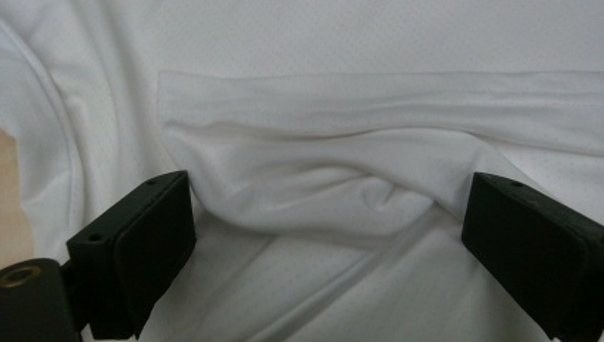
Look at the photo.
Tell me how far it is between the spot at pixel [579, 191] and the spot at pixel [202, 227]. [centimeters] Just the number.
13.6
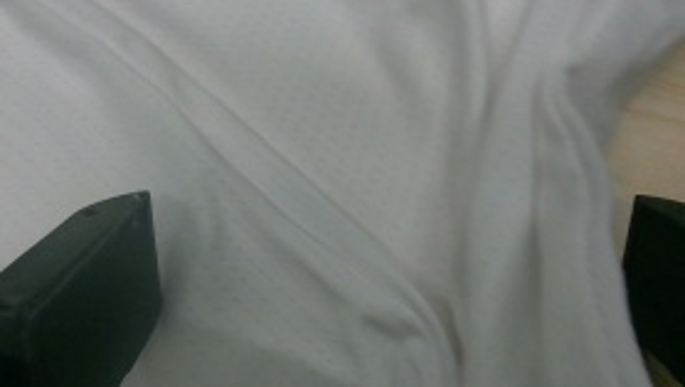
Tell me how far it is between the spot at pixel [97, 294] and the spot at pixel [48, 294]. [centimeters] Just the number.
1.0
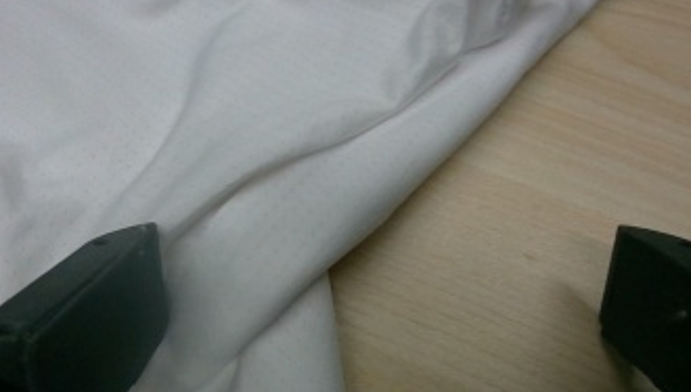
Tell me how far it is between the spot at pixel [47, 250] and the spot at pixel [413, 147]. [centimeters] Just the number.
8.3
